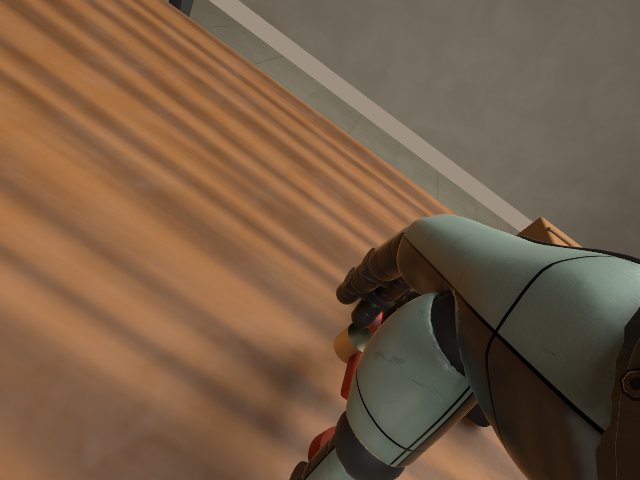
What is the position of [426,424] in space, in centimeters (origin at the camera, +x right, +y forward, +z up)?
(2.6, 8.5, -4.5)

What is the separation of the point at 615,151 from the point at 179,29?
426.0cm

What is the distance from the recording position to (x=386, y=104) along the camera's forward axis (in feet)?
12.200

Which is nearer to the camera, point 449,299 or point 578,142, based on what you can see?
point 449,299

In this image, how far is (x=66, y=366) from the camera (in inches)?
6.96

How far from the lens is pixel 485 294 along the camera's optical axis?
0.237ft

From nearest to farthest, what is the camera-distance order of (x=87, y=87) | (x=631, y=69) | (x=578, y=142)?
(x=87, y=87) < (x=631, y=69) < (x=578, y=142)

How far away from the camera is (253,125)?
1.433 feet

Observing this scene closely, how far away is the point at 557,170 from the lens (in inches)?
142.19

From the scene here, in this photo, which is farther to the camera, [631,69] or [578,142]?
[578,142]

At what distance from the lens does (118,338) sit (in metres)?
0.198

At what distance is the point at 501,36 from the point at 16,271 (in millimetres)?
3933

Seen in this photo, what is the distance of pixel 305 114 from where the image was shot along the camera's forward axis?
1.789 feet

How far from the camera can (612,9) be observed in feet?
9.341

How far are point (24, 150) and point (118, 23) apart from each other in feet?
0.904

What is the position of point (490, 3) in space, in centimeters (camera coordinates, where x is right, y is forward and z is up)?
(149.8, 303.6, 207.7)

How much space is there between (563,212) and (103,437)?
462.2 cm

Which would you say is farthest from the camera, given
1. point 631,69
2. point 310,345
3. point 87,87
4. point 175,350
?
point 631,69

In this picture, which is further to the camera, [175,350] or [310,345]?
[310,345]

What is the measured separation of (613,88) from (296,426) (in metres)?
4.213

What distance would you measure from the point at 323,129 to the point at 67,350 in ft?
1.483

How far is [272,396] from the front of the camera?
223mm

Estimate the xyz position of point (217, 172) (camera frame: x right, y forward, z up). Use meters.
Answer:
(-0.101, 0.340, 0.066)
